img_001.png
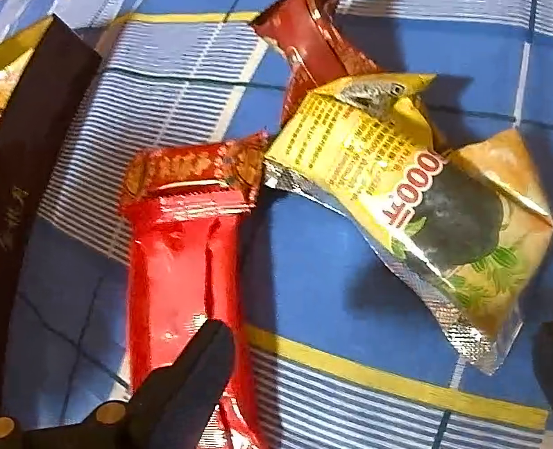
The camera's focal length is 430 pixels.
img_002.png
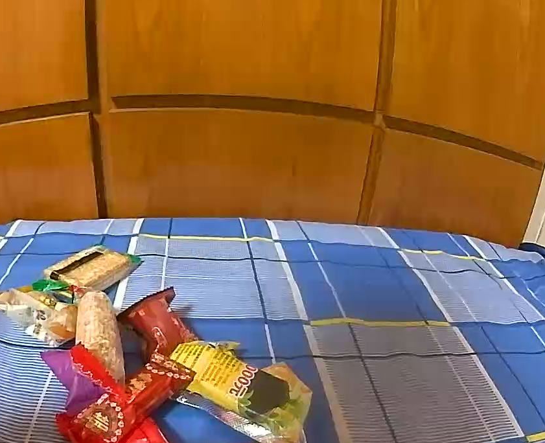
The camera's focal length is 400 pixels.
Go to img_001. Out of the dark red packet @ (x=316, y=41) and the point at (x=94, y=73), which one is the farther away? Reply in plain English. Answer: Of the dark red packet @ (x=316, y=41) and the point at (x=94, y=73), the camera is farther from the point at (x=94, y=73).
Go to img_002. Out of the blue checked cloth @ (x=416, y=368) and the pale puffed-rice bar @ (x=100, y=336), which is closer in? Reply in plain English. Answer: When the blue checked cloth @ (x=416, y=368) and the pale puffed-rice bar @ (x=100, y=336) are compared by distance to the camera, the closer is the pale puffed-rice bar.
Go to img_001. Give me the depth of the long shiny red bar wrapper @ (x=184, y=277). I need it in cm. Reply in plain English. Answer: The long shiny red bar wrapper @ (x=184, y=277) lies at roughly 17.1 cm from the camera.
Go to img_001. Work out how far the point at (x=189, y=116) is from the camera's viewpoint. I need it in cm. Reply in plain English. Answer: In camera coordinates, the point at (x=189, y=116) has a depth of 22.3 cm.
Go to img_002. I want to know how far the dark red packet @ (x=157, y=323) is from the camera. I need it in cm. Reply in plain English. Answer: The dark red packet @ (x=157, y=323) appears at a camera distance of 28.4 cm.
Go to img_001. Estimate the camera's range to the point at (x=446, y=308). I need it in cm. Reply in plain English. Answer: The camera sees the point at (x=446, y=308) at a depth of 12.8 cm.
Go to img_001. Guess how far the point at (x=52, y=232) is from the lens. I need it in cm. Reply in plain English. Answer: The distance from the camera to the point at (x=52, y=232) is 24.4 cm.
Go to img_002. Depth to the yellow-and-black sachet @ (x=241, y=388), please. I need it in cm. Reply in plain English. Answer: In camera coordinates, the yellow-and-black sachet @ (x=241, y=388) has a depth of 23.7 cm.
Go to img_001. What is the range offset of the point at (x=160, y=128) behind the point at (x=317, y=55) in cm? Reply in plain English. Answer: The depth of the point at (x=160, y=128) minus the depth of the point at (x=317, y=55) comes out to 6.1 cm.
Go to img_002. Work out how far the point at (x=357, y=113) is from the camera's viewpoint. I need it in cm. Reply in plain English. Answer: The distance from the camera to the point at (x=357, y=113) is 55.6 cm.
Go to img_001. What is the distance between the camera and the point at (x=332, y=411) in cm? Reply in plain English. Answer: The camera is separated from the point at (x=332, y=411) by 14.4 cm.
